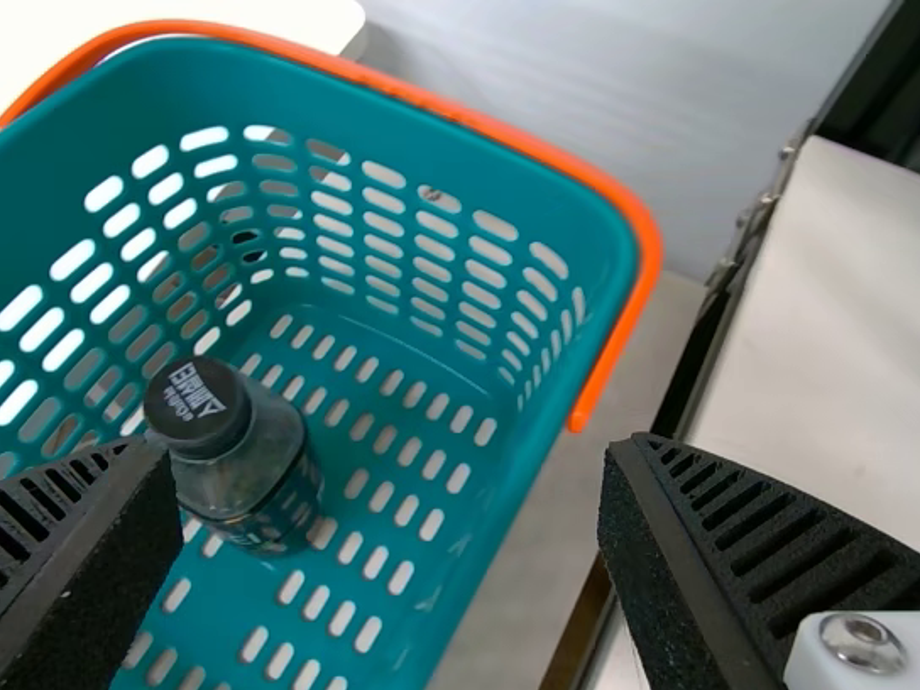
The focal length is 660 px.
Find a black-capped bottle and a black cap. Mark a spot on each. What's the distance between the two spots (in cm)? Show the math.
Black-capped bottle: at (247, 472), depth: about 28.3 cm
Black cap: at (198, 406), depth: about 25.8 cm
Difference across the image: about 3.1 cm
Depth difference = 28.3 - 25.8 = 2.5 cm
Straight-line distance = sqrt(difference across the image^2 + depth difference^2) = sqrt(3.1^2 + 2.5^2) = 4.0 cm
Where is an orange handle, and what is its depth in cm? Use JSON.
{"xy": [92, 51], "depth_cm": 29.3}
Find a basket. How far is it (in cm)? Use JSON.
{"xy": [254, 202], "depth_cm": 39.7}
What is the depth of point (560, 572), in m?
0.40
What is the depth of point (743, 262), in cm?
40.0
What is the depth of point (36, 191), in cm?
28.8
